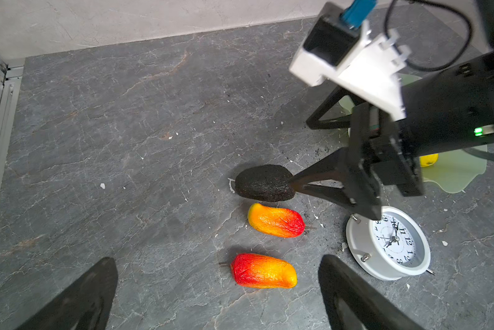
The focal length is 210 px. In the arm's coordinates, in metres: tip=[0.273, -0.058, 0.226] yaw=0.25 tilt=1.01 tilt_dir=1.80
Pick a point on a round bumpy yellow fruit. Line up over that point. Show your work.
Round bumpy yellow fruit: pixel (429, 162)
Going straight down, the gripper lands at: (212, 285)
Gap right in the picture ≈ 0.361 m
Gap up in the picture ≈ 0.159 m
Picture right, in the arm's axes = (cos(yaw), sin(yaw)) = (cos(0.25), sin(0.25)) = (0.969, 0.247)
Picture up, in the arm's axes = (-sin(yaw), cos(yaw)) = (-0.247, 0.969)
Move = gap right × picture right + gap up × picture up = 0.361 × (0.969, 0.247) + 0.159 × (-0.247, 0.969) = (0.311, 0.243) m
Target = tip + move = (0.273, -0.058) + (0.311, 0.243) = (0.584, 0.185) m
Distance to move = √(0.311² + 0.243²) = 0.395 m
Lined up already (within 0.02 m)? 0.395 ≥ 0.02, so no
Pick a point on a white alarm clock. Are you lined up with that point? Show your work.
White alarm clock: pixel (388, 244)
Going straight down, the gripper lands at: (212, 285)
Gap right in the picture ≈ 0.231 m
Gap up in the picture ≈ 0.039 m
Picture right, in the arm's axes = (cos(yaw), sin(yaw)) = (cos(0.25), sin(0.25)) = (0.969, 0.247)
Picture up, in the arm's axes = (-sin(yaw), cos(yaw)) = (-0.247, 0.969)
Move = gap right × picture right + gap up × picture up = 0.231 × (0.969, 0.247) + 0.039 × (-0.247, 0.969) = (0.214, 0.095) m
Target = tip + move = (0.273, -0.058) + (0.214, 0.095) = (0.487, 0.037) m
Distance to move = √(0.214² + 0.095²) = 0.234 m
Lined up (within 0.02 m)? 0.234 ≥ 0.02, so no
